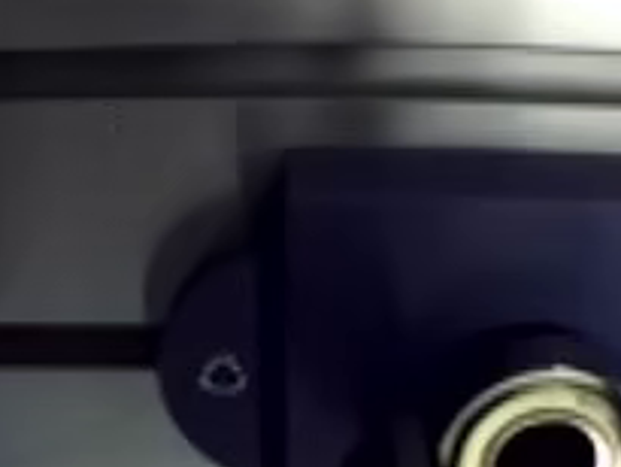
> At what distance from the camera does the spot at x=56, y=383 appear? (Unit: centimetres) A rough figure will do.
The spot at x=56, y=383 has a depth from the camera of 21 cm.
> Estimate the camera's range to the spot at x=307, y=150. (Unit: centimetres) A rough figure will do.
The depth of the spot at x=307, y=150 is 19 cm.
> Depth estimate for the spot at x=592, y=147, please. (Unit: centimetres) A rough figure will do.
The estimated depth of the spot at x=592, y=147 from the camera is 19 cm.
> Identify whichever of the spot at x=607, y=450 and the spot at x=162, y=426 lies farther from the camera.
Given the spot at x=607, y=450 and the spot at x=162, y=426, the farther one from the lens is the spot at x=162, y=426.
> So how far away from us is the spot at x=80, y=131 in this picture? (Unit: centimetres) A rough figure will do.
Looking through the camera, the spot at x=80, y=131 is about 19 cm away.
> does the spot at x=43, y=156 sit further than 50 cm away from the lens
No
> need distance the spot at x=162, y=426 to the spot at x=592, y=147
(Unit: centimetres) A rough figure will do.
Straight-line distance, the spot at x=162, y=426 to the spot at x=592, y=147: 9 cm.
